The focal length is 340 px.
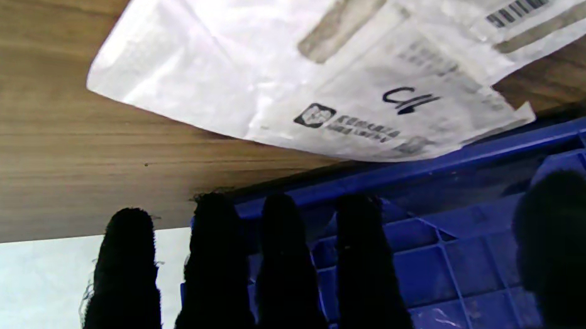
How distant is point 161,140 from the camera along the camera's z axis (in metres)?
0.15

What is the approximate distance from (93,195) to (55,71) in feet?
0.36

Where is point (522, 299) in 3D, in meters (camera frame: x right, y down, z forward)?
(0.116, 0.068, 0.183)

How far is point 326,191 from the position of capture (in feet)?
0.74

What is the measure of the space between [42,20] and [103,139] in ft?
0.21

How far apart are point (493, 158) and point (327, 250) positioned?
0.384 ft

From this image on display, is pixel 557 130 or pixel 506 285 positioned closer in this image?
pixel 506 285

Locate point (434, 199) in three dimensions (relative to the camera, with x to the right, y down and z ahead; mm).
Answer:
(84, 21, 212)

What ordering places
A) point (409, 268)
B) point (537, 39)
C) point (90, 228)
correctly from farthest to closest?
point (90, 228)
point (409, 268)
point (537, 39)

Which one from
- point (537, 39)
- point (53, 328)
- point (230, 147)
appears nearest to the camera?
point (537, 39)

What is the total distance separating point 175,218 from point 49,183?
0.11 metres

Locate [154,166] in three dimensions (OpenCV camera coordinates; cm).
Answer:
(-7.0, 0.1, 16.8)

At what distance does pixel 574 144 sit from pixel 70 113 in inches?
10.39

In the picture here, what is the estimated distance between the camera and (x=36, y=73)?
9.5 centimetres

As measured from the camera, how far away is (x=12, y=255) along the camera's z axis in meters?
0.28

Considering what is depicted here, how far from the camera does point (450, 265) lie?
0.632 feet

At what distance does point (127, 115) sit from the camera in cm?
12.4

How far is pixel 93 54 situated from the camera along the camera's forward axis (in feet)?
0.31

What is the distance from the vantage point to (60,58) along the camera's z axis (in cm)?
9.2

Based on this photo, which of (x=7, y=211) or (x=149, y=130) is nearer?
(x=149, y=130)

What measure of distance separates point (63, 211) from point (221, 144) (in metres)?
0.12

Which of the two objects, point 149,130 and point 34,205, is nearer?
point 149,130

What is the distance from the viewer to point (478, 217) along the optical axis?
19.9cm
